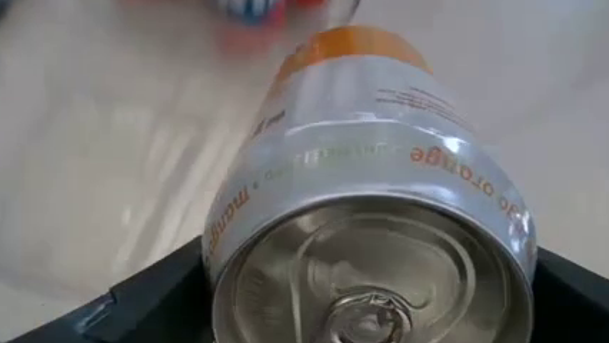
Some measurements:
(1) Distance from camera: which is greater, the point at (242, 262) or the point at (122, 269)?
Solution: the point at (122, 269)
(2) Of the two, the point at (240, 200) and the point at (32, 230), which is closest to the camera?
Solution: the point at (240, 200)
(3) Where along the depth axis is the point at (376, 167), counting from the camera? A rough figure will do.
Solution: 0.07m
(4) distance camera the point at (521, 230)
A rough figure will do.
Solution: 0.08m
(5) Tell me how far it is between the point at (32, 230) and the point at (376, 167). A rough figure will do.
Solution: 0.35m
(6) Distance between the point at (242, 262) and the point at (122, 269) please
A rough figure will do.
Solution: 0.30m
